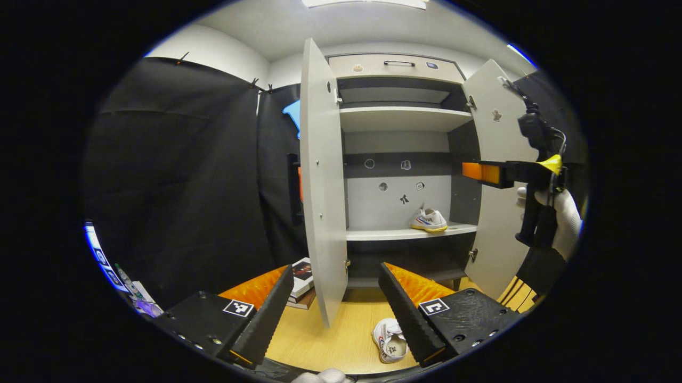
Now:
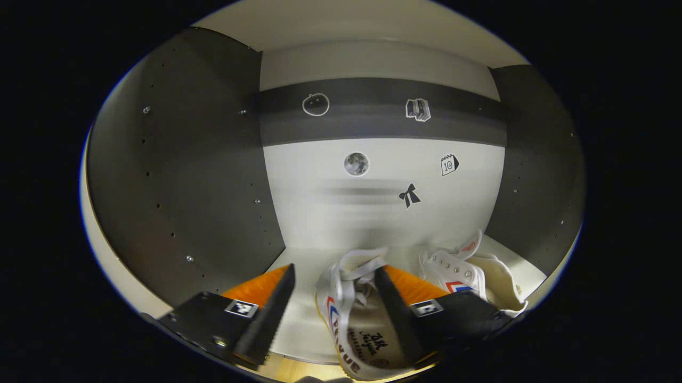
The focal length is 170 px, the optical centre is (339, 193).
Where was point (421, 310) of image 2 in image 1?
on the gripper
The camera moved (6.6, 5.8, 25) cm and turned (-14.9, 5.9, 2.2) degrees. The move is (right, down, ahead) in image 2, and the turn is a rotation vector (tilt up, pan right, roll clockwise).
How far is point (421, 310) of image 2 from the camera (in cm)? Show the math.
Match in image 1: it moves with the camera, so can't triangulate
Estimated depth ≈ 5.8 cm
